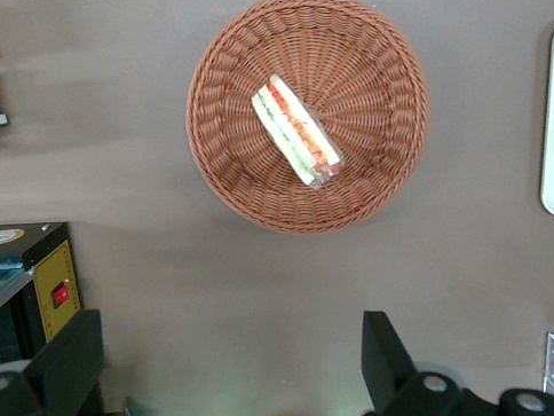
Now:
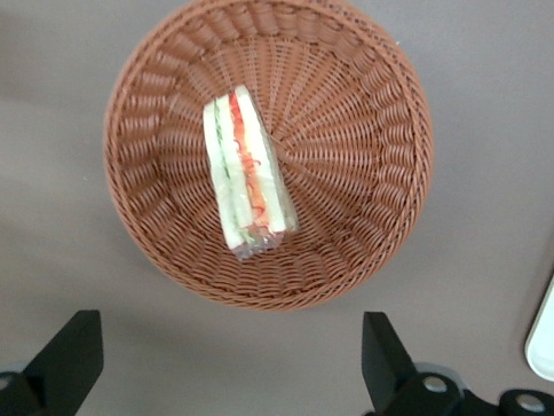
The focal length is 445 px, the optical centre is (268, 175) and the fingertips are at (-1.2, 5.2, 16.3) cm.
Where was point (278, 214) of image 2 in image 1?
[332, 152]
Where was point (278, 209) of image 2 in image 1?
[330, 148]
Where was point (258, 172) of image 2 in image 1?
[307, 129]
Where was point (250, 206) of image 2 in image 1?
[310, 153]
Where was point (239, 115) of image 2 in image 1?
[279, 95]
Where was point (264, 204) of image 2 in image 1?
[320, 148]
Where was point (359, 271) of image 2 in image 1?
[398, 178]
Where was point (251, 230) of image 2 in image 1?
[317, 168]
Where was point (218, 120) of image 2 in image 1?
[265, 104]
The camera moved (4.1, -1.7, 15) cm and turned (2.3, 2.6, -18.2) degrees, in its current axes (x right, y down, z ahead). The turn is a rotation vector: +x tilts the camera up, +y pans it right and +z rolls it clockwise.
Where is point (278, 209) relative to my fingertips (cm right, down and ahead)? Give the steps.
Match in image 1: (330, 148)
Lens distortion: small
Corrected for the turn = (330, 148) rotated by (-2.3, -2.6, 18.2) degrees = (312, 183)
Shift in x = 312 - 278 = 34 px
Pixels from centre = 312 - 268 = 44 px
Depth = (focal length × move right - pixels from centre × move ahead) / shift = (445 × 4.1 - 44 × 15) / 34 = (1824.5 - 660) / 34 = 1164.5 / 34 = 34.2 cm
Right of the camera = (x - centre x) × depth / focal length = (278 - 268) × 34.2 / 445 = 0.8 cm
Down from the camera = (y - centre y) × depth / focal length = (209 - 175) × 34.2 / 445 = 2.6 cm
Offset = (right, down, depth) - fingertips = (0.8, 2.6, 34.2) - (-1.2, 5.2, 16.3) = (2.0, -2.6, 17.9) cm
Between the fingers? no
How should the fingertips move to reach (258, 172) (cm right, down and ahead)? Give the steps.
Match in image 1: (307, 129)
Lens distortion: small
Corrected for the turn = (307, 129) rotated by (-2.3, -2.6, 18.2) degrees = (296, 158)
Shift in x = 296 - 258 = 38 px
Pixels from centre = 296 - 268 = 28 px
Depth = (focal length × move right - pixels from centre × move ahead) / shift = (445 × 4.1 - 28 × 15) / 38 = (1824.5 - 420) / 38 = 1404.5 / 38 = 37.0 cm
Right of the camera = (x - centre x) × depth / focal length = (258 - 268) × 37.0 / 445 = -0.8 cm
Down from the camera = (y - centre y) × depth / focal length = (172 - 175) × 37.0 / 445 = -0.2 cm
Offset = (right, down, depth) - fingertips = (-0.8, -0.2, 37.0) - (-1.2, 5.2, 16.3) = (0.4, -5.4, 20.7) cm
Between the fingers? no
